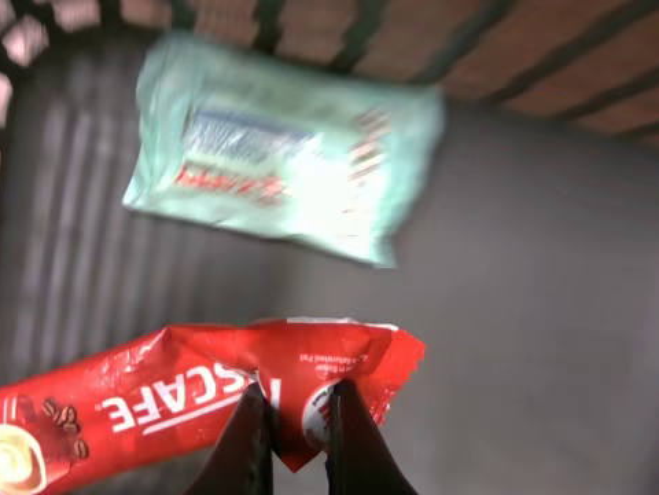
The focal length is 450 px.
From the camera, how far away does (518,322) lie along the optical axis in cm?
23.8

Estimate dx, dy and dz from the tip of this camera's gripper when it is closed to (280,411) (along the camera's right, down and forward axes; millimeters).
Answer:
(-3, -4, -13)

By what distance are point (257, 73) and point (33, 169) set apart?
0.117 m

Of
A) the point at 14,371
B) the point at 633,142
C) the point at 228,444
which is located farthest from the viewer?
the point at 633,142

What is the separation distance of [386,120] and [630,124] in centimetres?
11.4

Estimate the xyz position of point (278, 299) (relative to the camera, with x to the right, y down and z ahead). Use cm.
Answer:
(-2.6, 2.6, 22.4)

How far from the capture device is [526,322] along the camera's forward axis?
0.238 meters

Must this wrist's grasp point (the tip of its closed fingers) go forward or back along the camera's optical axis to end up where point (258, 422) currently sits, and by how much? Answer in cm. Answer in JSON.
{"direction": "back", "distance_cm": 2.1}

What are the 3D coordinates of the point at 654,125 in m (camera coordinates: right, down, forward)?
(0.148, -0.056, 0.210)

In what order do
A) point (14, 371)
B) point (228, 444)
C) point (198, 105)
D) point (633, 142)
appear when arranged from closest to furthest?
point (228, 444)
point (198, 105)
point (14, 371)
point (633, 142)

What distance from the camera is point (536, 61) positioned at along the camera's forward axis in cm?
17.4

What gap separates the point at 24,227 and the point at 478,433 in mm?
253

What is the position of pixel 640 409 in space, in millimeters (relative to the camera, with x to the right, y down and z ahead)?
(168, 88, 249)

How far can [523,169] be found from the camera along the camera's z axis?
0.230 metres

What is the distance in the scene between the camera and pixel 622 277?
241mm

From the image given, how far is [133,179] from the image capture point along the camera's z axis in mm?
202

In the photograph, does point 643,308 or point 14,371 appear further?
point 643,308

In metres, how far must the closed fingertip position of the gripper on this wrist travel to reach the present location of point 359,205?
0.124

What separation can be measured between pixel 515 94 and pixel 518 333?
12.0 cm

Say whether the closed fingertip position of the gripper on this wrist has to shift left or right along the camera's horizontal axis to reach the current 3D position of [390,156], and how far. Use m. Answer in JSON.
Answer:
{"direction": "right", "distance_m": 0.034}

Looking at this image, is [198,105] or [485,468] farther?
[485,468]

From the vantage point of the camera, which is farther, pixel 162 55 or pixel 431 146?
pixel 431 146

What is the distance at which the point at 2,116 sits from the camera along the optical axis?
0.185 meters

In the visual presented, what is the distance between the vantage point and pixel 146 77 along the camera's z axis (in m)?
0.192

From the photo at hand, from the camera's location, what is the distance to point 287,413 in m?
0.081

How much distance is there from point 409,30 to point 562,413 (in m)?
0.209
